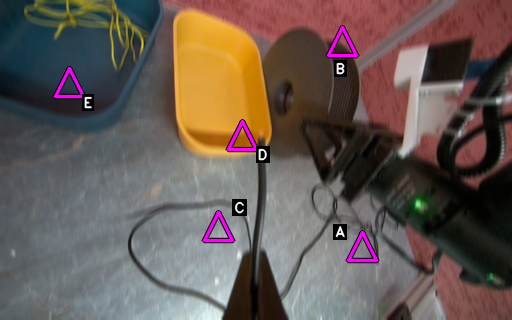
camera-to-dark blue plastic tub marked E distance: 250 mm
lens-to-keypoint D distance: 372 mm
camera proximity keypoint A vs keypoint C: Keypoint C
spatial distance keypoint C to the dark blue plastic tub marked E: 290 mm
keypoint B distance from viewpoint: 606 mm
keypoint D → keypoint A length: 415 mm
